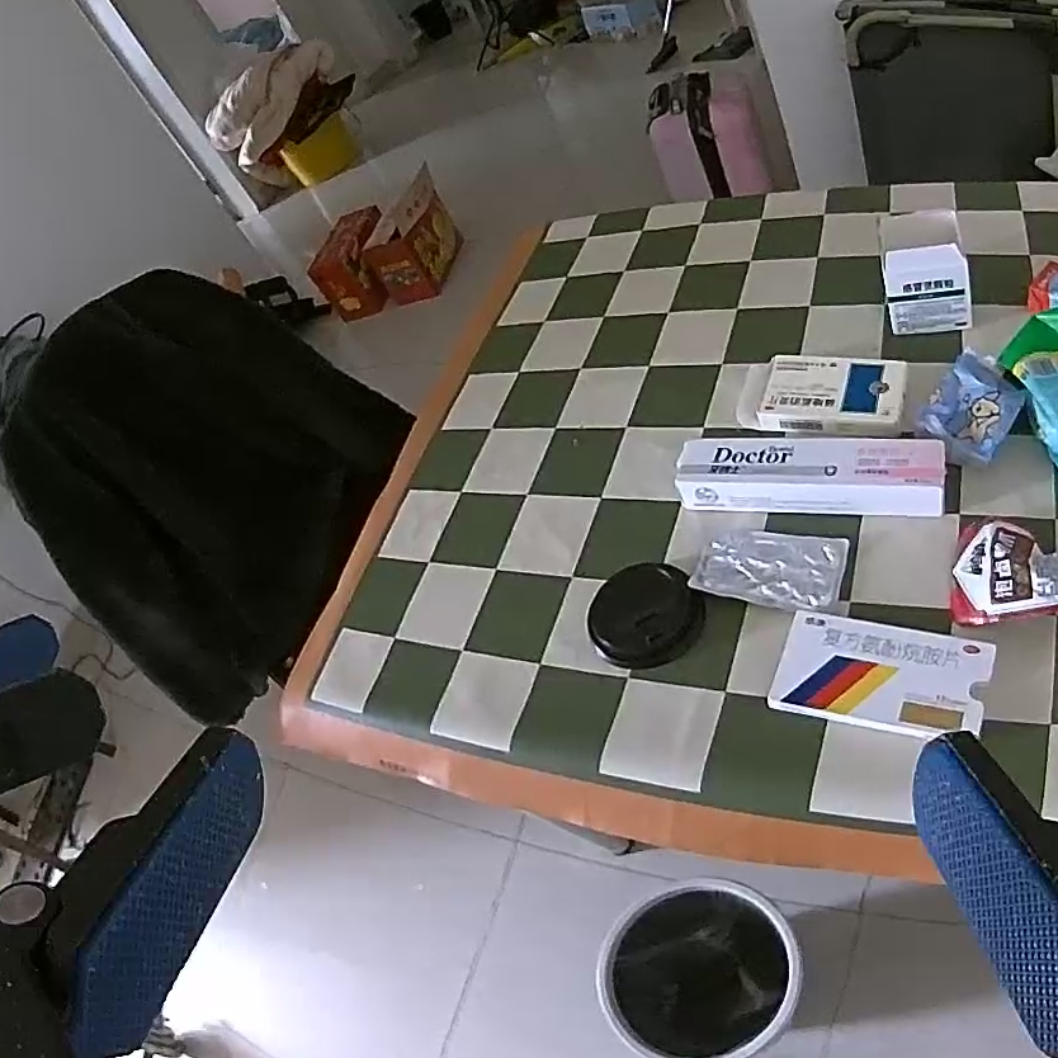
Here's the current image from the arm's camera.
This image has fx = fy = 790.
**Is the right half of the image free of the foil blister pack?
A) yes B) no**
B) no

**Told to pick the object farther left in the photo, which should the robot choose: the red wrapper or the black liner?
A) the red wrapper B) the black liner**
B) the black liner

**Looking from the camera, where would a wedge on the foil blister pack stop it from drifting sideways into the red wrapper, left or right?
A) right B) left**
A) right

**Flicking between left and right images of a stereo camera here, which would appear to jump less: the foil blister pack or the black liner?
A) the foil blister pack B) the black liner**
B) the black liner

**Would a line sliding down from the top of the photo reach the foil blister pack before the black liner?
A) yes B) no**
A) yes

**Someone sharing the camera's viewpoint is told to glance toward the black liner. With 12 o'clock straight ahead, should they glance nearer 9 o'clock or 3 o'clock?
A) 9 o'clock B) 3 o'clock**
B) 3 o'clock

